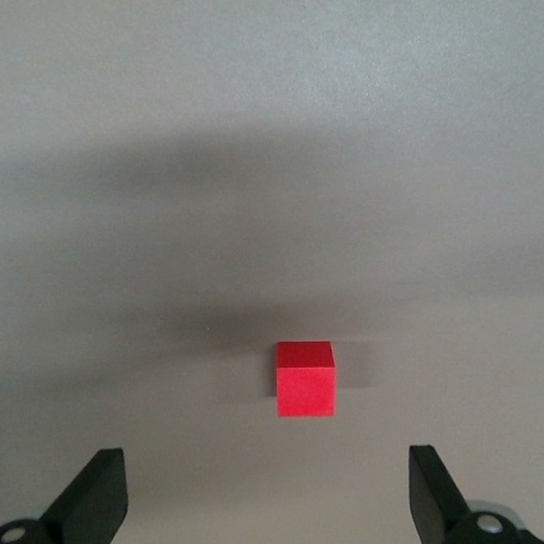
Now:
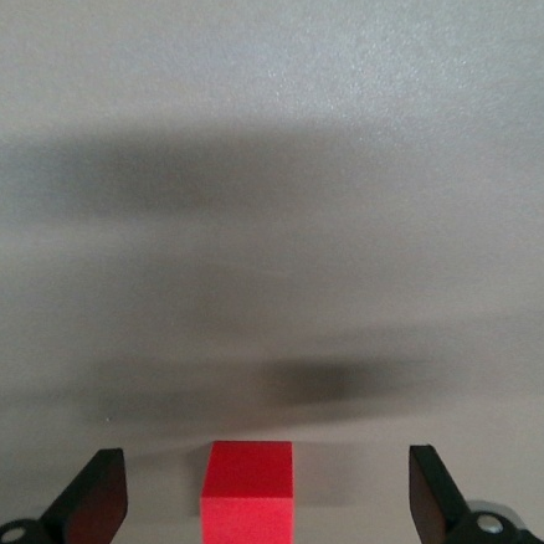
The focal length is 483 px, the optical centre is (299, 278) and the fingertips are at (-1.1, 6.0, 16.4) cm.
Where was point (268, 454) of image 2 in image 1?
[315, 348]
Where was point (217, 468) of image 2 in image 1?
[282, 356]
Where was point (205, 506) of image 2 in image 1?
[280, 373]
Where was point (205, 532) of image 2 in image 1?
[279, 393]
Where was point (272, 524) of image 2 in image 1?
[321, 388]
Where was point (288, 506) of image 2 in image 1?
[332, 375]
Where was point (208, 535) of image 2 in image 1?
[281, 396]
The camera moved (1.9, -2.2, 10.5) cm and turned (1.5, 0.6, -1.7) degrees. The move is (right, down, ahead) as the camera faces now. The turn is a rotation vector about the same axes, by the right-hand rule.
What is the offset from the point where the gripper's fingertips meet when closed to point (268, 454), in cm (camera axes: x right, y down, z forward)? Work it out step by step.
In image 1: (315, 348)
Lens distortion: small
With the camera's turn undone = (315, 348) rotated by (-1.5, -0.6, 1.7) degrees = (308, 361)
Parallax in y = 361 - 454 = -93 px
Pixels from centre = 361 - 278 = 83 px
Depth = (focal length × move down - pixels from centre × move ahead) / parallax = (483 × (-2.2) - 83 × 10.5) / (-93) = (-1062.6 - 871.5) / (-93) = -1934.1 / (-93) = 20.8 cm
Right of the camera = (x - centre x) × depth / focal length = (268 - 299) × 20.8 / 483 = -1.3 cm
Down from the camera = (y - centre y) × depth / focal length = (454 - 278) × 20.8 / 483 = 7.6 cm
From the fingertips = (right, down, depth) - fingertips = (-1.3, 7.6, 20.8) - (-1.1, 6.0, 16.4) = (-0.2, 1.6, 4.4) cm
Between the fingers? no
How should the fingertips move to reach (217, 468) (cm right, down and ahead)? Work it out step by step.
In image 1: (282, 356)
Lens distortion: small
With the camera's turn undone = (282, 356) rotated by (-1.5, -0.6, 1.7) degrees = (274, 368)
Parallax in y = 368 - 468 = -100 px
Pixels from centre = 368 - 278 = 90 px
Depth = (focal length × move down - pixels from centre × move ahead) / parallax = (483 × (-2.2) - 90 × 10.5) / (-100) = (-1062.6 - 945) / (-100) = -2007.6 / (-100) = 20.1 cm
Right of the camera = (x - centre x) × depth / focal length = (217 - 299) × 20.1 / 483 = -3.4 cm
Down from the camera = (y - centre y) × depth / focal length = (468 - 278) × 20.1 / 483 = 7.9 cm
From the fingertips = (right, down, depth) - fingertips = (-3.4, 7.9, 20.1) - (-1.1, 6.0, 16.4) = (-2.3, 1.9, 3.7) cm
Between the fingers? no
